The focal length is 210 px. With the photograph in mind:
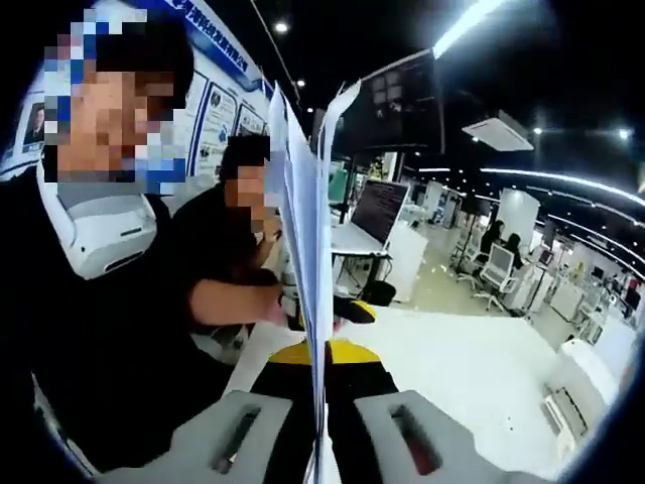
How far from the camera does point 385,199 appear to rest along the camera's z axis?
76.9 cm

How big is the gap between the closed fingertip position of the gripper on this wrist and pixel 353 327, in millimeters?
441

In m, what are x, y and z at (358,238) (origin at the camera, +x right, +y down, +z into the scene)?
(0.136, -0.025, 0.820)

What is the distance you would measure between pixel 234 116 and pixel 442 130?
243.5 centimetres

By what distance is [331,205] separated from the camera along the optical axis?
5.080ft

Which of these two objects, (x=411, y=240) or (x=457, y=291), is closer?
(x=411, y=240)

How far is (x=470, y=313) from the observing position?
2214 mm

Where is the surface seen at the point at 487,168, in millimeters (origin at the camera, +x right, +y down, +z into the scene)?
(4032, -1867, 3818)

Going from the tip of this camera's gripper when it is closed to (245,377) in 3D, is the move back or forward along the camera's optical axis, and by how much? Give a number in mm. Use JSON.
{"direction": "forward", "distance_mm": 186}

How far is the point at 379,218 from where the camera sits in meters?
0.777

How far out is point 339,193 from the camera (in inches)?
60.40

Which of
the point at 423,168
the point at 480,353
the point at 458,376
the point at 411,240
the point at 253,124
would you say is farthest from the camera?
the point at 423,168

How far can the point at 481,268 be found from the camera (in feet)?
9.327

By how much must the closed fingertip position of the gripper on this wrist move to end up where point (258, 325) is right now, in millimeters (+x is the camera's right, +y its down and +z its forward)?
(-166, 137, 338)

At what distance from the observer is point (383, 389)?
64 millimetres

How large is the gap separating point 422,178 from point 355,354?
223.19 inches

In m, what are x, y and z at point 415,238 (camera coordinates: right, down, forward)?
(0.914, -0.062, 1.965)

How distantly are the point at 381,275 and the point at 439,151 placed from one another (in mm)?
1720

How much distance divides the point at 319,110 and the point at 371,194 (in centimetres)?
98.9

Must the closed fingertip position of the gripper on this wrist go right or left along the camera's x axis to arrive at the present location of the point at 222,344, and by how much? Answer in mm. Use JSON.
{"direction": "left", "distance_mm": 290}

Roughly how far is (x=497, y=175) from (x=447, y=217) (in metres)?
1.885

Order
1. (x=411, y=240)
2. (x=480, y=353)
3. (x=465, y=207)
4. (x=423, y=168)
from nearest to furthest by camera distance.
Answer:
(x=480, y=353) → (x=411, y=240) → (x=465, y=207) → (x=423, y=168)

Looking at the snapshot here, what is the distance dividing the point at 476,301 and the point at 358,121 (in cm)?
307.0

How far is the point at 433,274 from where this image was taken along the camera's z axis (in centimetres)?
333.2

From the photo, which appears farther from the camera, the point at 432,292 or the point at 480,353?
the point at 432,292

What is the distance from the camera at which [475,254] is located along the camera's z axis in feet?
9.167
